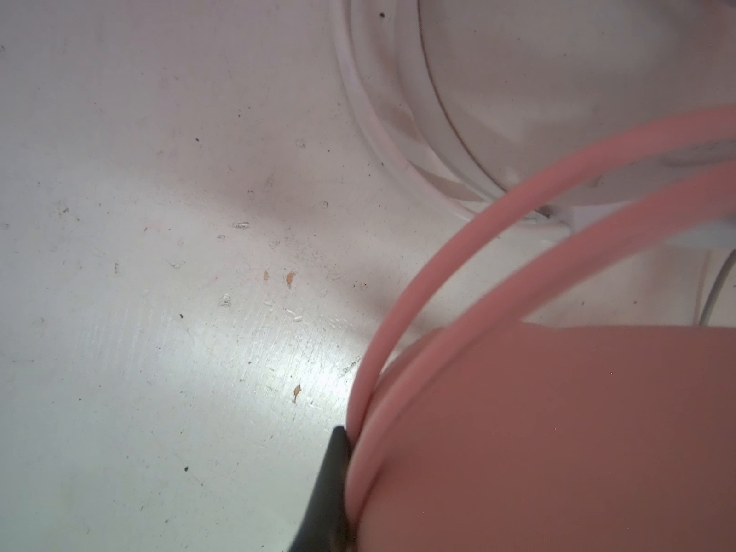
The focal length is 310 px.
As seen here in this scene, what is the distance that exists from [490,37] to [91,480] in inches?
12.17

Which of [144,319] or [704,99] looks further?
[704,99]

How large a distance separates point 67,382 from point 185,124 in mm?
140

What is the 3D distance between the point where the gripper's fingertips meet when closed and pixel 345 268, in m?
0.09

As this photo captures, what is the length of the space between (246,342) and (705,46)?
287 millimetres

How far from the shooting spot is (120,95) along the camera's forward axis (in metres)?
0.13

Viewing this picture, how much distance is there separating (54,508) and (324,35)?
0.28 meters

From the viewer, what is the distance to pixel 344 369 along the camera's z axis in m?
0.18

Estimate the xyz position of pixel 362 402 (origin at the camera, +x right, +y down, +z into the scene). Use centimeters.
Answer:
(-0.2, 3.2, 8.4)

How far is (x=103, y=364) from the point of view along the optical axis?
0.515ft

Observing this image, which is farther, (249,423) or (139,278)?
(249,423)

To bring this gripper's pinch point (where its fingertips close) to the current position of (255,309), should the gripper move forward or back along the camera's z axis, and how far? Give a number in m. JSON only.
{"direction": "forward", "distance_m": 0.069}

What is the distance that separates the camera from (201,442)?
17.6cm

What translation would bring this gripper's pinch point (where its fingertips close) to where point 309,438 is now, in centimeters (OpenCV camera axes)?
(-3.0, 4.2, 9.3)

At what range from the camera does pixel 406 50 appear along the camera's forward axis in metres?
0.14

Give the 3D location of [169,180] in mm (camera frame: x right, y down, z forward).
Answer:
(-95, -43, 142)

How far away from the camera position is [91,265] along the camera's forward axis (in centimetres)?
14.5

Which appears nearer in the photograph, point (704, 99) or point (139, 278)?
point (139, 278)

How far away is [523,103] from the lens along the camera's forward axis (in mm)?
162

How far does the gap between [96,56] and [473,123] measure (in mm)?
175

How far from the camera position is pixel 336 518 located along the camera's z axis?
6.3 centimetres

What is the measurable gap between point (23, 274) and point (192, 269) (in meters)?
0.08

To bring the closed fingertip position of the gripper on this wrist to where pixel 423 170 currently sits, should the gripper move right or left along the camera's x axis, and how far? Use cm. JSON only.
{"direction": "right", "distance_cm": 3.4}

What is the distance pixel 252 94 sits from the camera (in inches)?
5.51

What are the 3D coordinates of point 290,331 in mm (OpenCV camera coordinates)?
(-43, 29, 170)
